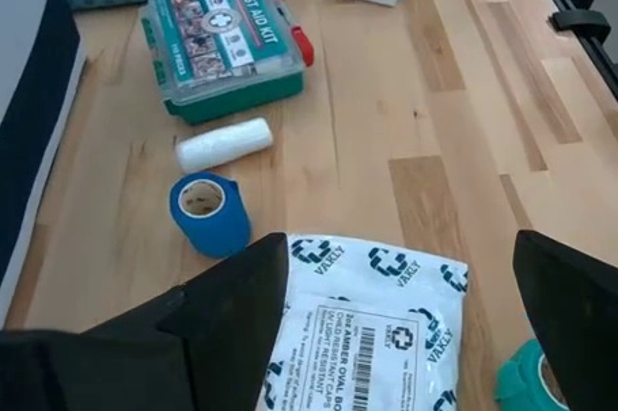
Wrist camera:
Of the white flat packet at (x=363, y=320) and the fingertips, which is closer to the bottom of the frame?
The white flat packet at (x=363, y=320).
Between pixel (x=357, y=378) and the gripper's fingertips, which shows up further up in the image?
The gripper's fingertips.
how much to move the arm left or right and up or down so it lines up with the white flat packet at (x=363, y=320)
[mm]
Left 12mm, then down 107mm.
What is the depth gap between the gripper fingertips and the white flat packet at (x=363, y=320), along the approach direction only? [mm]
About 109mm.
